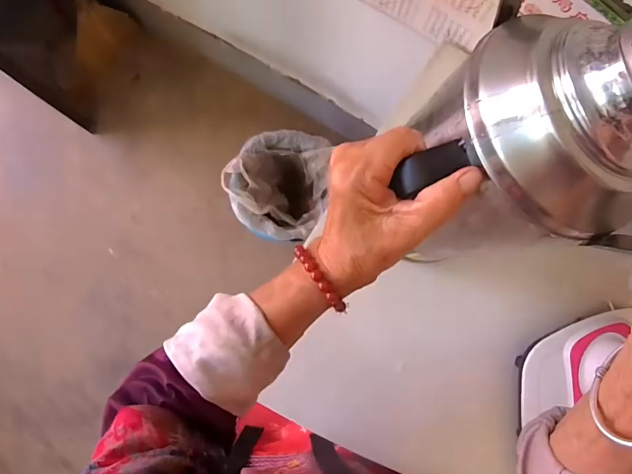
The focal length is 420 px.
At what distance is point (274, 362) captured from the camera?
284 mm

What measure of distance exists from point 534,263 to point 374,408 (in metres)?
0.280

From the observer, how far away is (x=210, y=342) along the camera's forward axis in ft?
0.884

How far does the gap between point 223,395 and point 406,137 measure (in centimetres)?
20.7

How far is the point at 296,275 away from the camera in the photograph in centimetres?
27.2

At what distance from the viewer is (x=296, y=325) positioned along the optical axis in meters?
0.276

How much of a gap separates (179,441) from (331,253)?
0.521 feet

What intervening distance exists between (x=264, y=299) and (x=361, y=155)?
0.118 m

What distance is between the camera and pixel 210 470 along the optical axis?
247 millimetres

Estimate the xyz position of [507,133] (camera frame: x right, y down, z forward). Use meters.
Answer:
(0.096, -0.054, 0.190)

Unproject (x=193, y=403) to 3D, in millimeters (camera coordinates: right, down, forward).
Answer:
(-86, 110, 255)

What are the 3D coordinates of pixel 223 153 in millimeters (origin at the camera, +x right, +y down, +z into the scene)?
(-280, -246, 1200)

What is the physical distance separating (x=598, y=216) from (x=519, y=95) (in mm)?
86

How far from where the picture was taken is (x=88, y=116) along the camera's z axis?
1.159 meters

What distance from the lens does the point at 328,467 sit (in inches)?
16.99

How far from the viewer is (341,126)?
1163 mm

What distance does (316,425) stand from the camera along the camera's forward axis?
0.498 meters

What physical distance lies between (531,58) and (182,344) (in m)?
0.281
